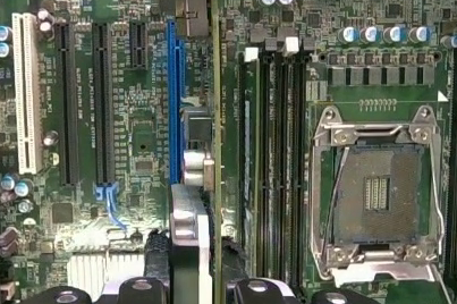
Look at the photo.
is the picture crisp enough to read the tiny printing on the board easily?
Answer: no, it's a bit soft and low-res, so the tiny printing is hard to read.
Let's figure out how wide the open CPU socket at (x=378, y=192) is. (Unit: millimeters) Just the number.
Answer: 75
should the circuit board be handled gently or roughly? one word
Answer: gently
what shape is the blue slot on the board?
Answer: long and narrow
From this vantage point, how far off is the open CPU socket at (x=378, y=192) in millimeters? Just the number.
Answer: 259
